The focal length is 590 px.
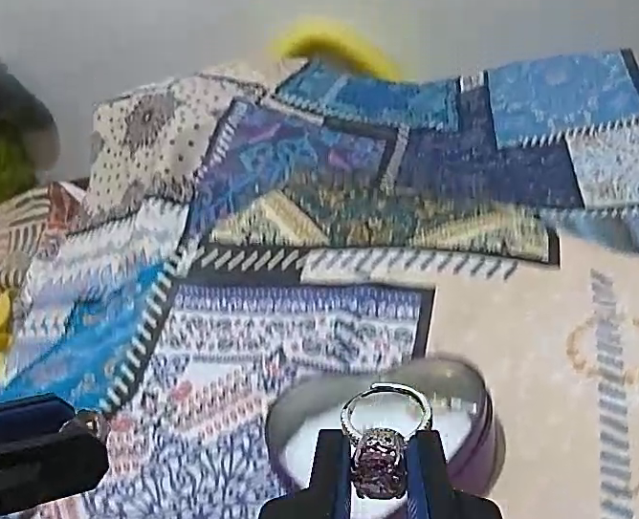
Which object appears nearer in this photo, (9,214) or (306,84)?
(306,84)

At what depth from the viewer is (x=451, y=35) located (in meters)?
1.367

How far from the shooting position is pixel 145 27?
150.6 cm

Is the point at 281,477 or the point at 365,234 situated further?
the point at 365,234

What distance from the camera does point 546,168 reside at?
1.990 feet

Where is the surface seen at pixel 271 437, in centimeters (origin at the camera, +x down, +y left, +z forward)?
(7.8, 2.2, 25.3)

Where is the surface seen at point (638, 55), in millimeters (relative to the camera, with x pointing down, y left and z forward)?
(-530, -786, 1270)

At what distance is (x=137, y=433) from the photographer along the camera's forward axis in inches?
12.36

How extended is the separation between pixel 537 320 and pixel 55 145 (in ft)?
5.988

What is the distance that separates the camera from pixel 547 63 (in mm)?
712

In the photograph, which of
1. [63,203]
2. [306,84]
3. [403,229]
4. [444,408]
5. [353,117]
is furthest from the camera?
[63,203]

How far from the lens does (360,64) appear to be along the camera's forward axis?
1.431 m

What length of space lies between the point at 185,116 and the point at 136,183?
9.7 centimetres

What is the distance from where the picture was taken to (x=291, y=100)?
0.775 metres

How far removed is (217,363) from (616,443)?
8.77 inches

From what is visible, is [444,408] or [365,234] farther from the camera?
[365,234]

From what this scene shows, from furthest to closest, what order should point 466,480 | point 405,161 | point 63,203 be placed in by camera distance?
point 63,203, point 405,161, point 466,480

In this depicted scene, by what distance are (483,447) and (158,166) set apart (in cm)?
51.1

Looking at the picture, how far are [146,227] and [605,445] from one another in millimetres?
494

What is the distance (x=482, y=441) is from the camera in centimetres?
22.3

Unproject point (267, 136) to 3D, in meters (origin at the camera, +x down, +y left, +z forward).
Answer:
(-0.141, 0.060, 0.664)

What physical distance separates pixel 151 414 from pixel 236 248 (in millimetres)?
132

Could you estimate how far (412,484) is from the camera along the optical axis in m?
0.101
